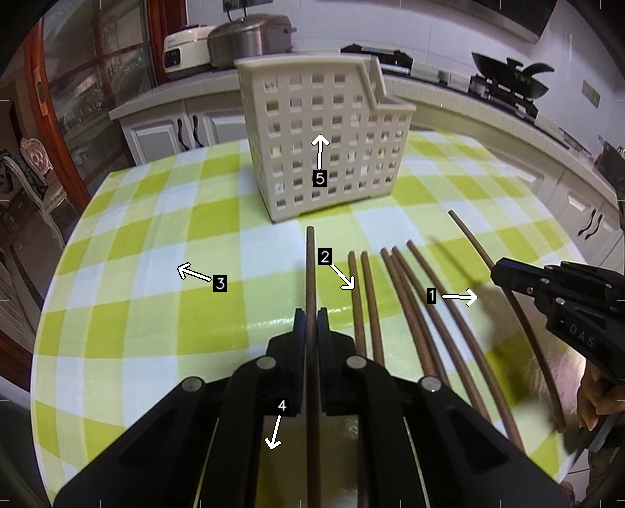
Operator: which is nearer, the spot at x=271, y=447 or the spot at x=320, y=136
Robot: The spot at x=271, y=447
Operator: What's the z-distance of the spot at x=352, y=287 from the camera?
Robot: 18.3 cm
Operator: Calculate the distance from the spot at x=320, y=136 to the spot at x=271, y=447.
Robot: 22.2 cm
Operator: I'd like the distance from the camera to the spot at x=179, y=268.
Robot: 19.6 cm
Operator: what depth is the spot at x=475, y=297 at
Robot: 17.5 cm
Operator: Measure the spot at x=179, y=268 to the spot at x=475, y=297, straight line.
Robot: 26.8 cm
